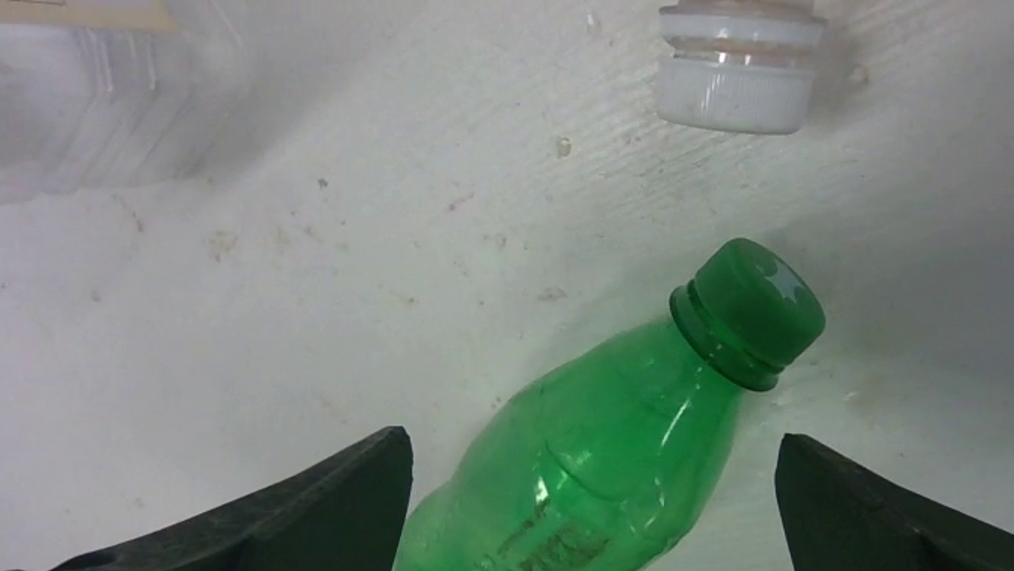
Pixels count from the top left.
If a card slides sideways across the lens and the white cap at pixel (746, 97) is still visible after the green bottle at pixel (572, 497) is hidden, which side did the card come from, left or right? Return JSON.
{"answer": "left"}

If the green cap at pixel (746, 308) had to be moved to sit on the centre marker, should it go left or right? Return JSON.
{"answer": "left"}

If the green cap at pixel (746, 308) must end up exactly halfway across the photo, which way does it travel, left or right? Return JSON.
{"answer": "left"}

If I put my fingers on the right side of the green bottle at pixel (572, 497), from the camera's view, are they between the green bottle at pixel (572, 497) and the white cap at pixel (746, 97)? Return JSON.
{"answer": "yes"}

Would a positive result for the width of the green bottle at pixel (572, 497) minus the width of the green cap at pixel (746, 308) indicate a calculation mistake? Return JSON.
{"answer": "no"}

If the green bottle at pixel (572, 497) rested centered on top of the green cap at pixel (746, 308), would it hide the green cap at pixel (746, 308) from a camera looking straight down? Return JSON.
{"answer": "yes"}

